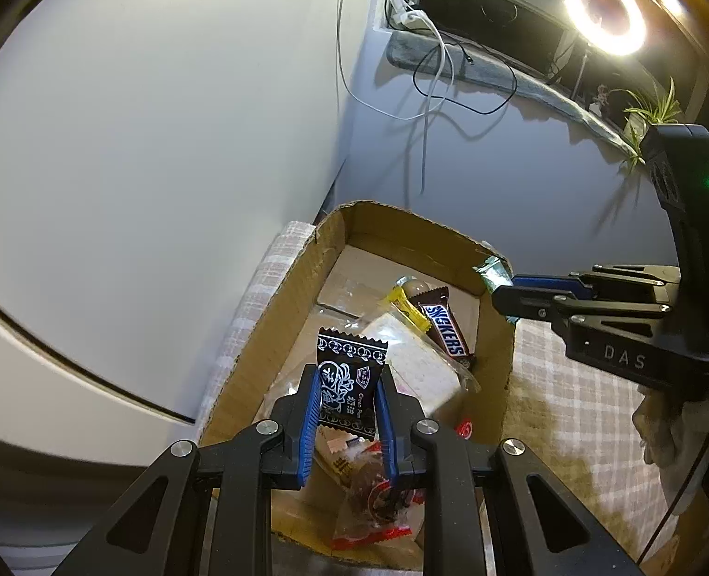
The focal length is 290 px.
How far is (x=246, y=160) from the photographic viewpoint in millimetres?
197

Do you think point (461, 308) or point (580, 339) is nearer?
point (580, 339)

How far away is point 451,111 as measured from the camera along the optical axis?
1.603 ft

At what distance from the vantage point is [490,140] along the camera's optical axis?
51.1cm

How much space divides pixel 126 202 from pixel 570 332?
0.634ft

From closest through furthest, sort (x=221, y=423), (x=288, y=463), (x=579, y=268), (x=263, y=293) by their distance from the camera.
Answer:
(x=288, y=463) < (x=221, y=423) < (x=263, y=293) < (x=579, y=268)

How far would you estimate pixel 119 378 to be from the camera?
107 mm

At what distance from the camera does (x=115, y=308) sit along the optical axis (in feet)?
0.33

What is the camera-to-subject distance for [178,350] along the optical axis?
167mm

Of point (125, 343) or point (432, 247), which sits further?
point (432, 247)

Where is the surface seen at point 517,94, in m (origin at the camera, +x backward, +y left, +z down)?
(-0.398, -0.323, -0.385)

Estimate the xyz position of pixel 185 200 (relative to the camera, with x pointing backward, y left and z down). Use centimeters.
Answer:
(-14.0, 9.7, -5.2)

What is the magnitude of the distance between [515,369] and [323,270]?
21.0 centimetres

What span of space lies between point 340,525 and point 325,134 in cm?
46.1

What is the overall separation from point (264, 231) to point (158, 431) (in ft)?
0.70

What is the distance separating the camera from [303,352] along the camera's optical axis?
227 millimetres

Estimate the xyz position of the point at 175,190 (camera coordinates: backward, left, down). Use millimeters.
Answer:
(-127, 97, -54)

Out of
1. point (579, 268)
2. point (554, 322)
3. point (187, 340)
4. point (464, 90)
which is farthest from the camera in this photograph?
point (579, 268)

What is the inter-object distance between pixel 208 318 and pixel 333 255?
0.13m

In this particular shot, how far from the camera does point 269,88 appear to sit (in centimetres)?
18.4

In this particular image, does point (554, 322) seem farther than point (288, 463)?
Yes

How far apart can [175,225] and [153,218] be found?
0.070 ft

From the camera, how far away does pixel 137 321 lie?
120mm
